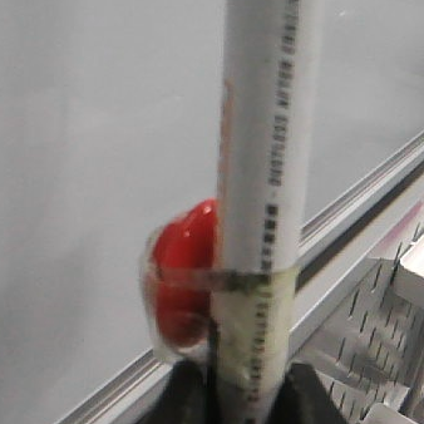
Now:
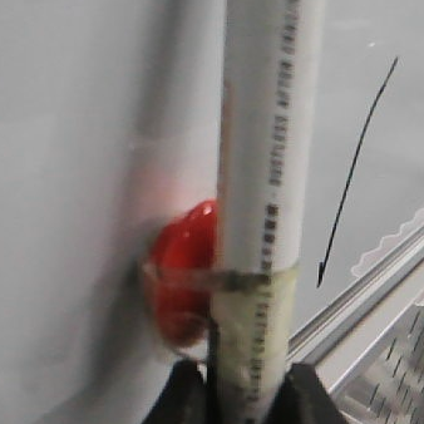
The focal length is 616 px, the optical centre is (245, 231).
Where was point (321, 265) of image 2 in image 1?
hidden
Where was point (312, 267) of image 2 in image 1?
hidden
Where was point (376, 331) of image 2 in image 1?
[330, 283]
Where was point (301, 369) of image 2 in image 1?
on the gripper
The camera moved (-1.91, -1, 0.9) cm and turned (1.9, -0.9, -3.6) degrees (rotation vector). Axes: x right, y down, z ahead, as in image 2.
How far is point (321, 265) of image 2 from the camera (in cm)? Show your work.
In image 1: hidden, so can't triangulate
Depth by eye ≈ 21.2 cm
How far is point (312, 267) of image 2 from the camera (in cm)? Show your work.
In image 1: hidden, so can't triangulate
Depth by eye ≈ 20.6 cm
